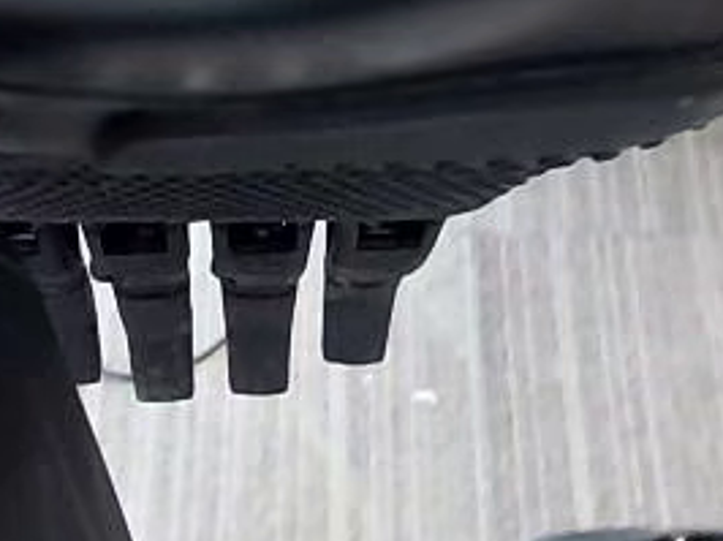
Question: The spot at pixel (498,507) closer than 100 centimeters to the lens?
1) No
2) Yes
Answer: 2

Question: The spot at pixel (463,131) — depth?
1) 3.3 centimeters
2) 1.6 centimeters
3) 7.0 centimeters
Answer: 3

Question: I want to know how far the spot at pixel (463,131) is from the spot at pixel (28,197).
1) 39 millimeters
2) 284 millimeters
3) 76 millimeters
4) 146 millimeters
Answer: 1

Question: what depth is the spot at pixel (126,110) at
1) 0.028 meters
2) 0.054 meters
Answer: 2

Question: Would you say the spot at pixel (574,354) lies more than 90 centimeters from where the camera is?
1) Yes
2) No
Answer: 2

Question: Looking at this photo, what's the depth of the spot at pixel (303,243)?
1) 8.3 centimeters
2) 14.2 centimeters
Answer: 2

